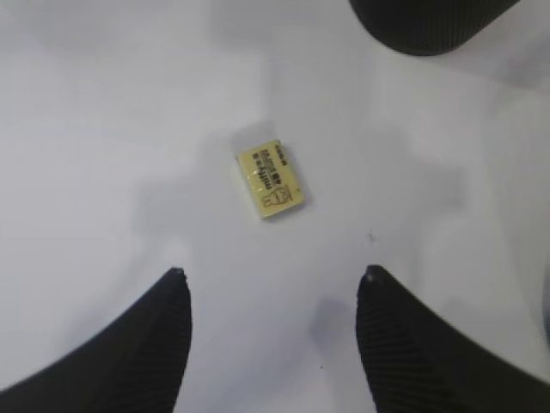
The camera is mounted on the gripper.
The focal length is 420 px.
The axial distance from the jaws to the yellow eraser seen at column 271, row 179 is 8.0 cm.
